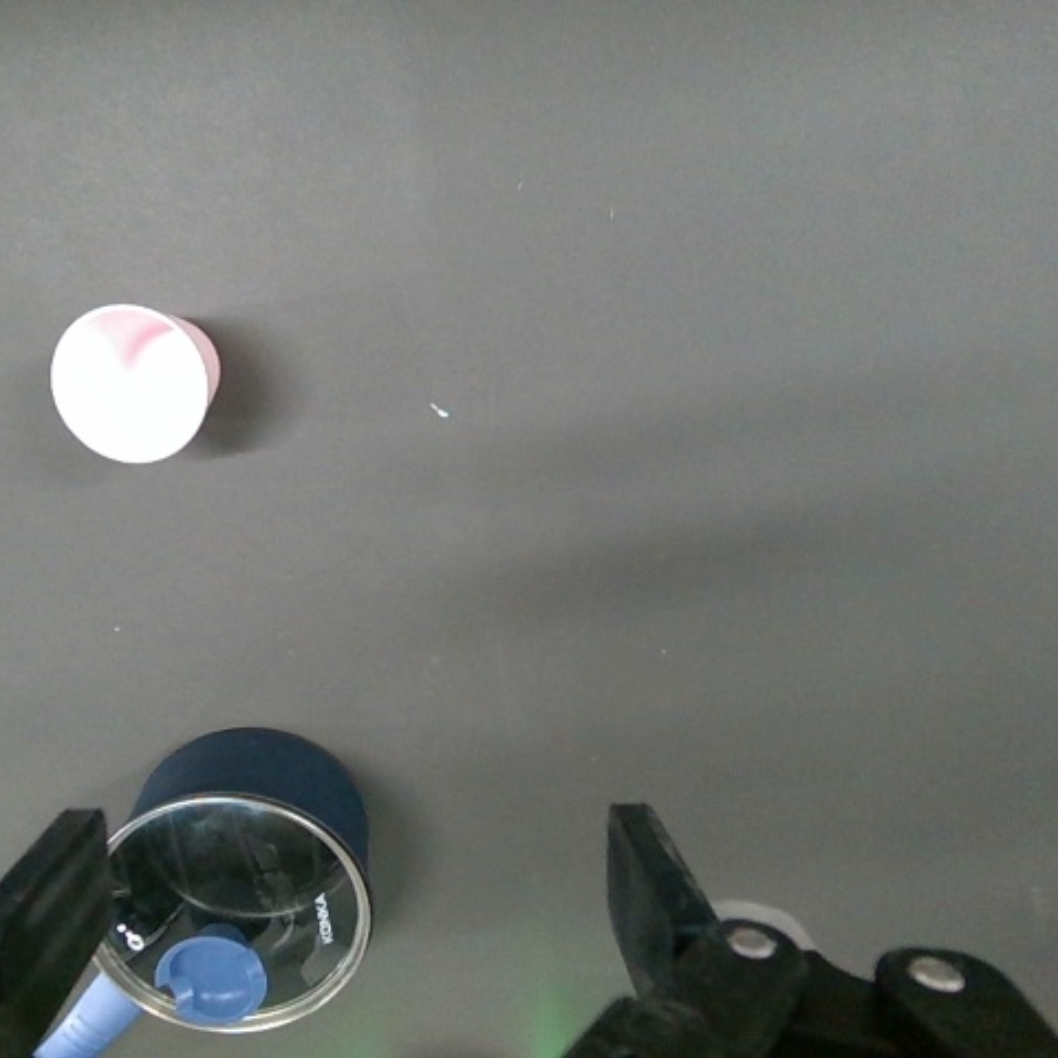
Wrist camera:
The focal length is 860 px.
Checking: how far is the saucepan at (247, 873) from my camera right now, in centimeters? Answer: 53
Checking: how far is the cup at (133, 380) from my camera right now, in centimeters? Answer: 42
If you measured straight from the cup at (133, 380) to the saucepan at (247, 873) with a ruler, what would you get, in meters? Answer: 0.31
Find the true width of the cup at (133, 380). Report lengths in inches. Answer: 3
